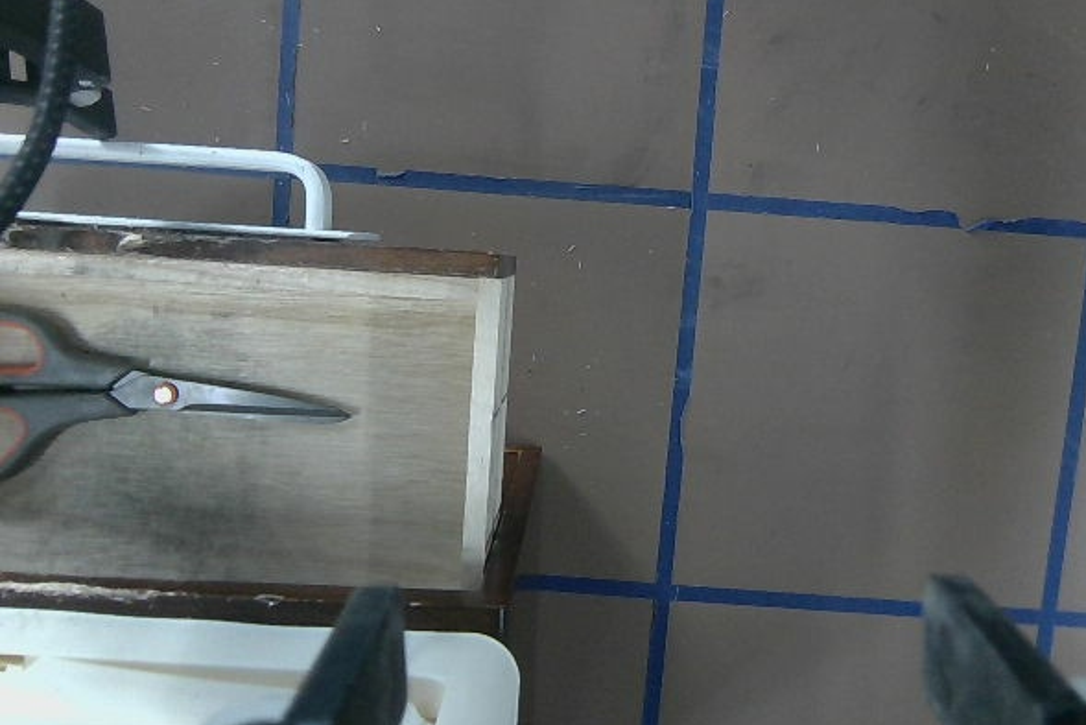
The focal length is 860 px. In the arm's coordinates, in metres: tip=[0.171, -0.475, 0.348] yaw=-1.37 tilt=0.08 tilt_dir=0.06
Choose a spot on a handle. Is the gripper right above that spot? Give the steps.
Handle: pixel (34, 417)
Where the gripper would land: (613, 375)
Error right in the picture ≈ -0.226 m
Error up in the picture ≈ 0.010 m (as if seen from straight overhead; perspective puts the point's pixel below the landing spot)
Picture right, in the arm's axes = (cos(yaw), sin(yaw)) = (cos(-1.37), sin(-1.37)) = (0.199, -0.980)
Picture up, in the arm's axes = (-sin(yaw), cos(yaw)) = (0.980, 0.199)
Move = error right × picture right + error up × picture up = -0.226 × (0.199, -0.980) + 0.010 × (0.980, 0.199) = (-0.035, 0.223) m
Target = tip + move = (0.171, -0.475) + (-0.035, 0.223) = (0.136, -0.252) m
Distance to move = √((-0.035)² + 0.223²) = 0.226 m
Lined up (within 0.02 m)? 0.226 ≥ 0.02, so no
